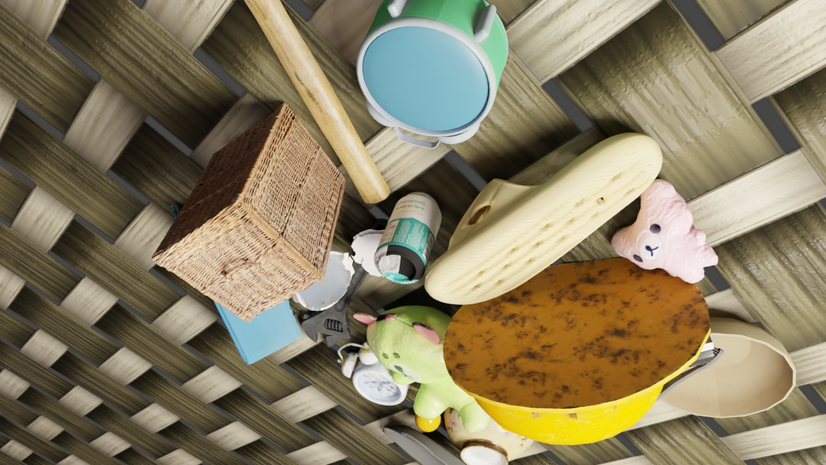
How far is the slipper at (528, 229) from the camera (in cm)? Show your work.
Edges: (428, 294), (646, 135)
Real size parallel to the image plane ≈ 27.0 cm
Size in the image = √((646 − 428)² + (294 − 135)²) = 270 px
Focal length ≈ 590 px
Distance from the camera = focal length × real size / size in the image = 590 × 27.0 / 270 = 59.0 cm
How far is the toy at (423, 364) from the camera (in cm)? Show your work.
Edges: (353, 315), (487, 426)
Real size parallel to the image plane ≈ 22.7 cm
Size in the image = √((487 − 353)² + (426 − 315)²) = 174 px
Distance from the camera = focal length × real size / size in the image = 590 × 22.7 / 174 = 77.0 cm
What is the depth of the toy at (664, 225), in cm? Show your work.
Edges: (639, 211), (717, 264)
Real size parallel to the image plane ≈ 9.2 cm
Size in the image = √((717 − 639)² + (264 − 211)²) = 94 px
Distance from the camera = focal length × real size / size in the image = 590 × 9.2 / 94 = 57.7 cm
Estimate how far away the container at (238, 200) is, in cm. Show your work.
Edges: (298, 118), (192, 287)
Real size parallel to the image plane ≈ 20.1 cm
Size in the image = √((298 − 192)² + (287 − 118)²) = 199 px
Distance from the camera = focal length × real size / size in the image = 590 × 20.1 / 199 = 59.6 cm
